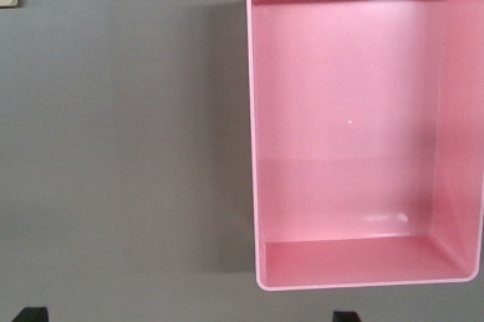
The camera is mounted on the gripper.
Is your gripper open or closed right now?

Open, with its tips far apart

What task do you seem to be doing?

Unclear; perhaps placing something in a container

how much distance between gripper fingers and the bin at (479, 119)
Reply in plain English.

About 0.438 m.

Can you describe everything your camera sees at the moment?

I see a plain grey surface with an empty pink rectangular container on the right side, partly cut off by the top of the view. Two dark gripper tips show at the bottom edge, spread apart with nothing between them. A small piece of a pale tan object is just visible in the top left corner.

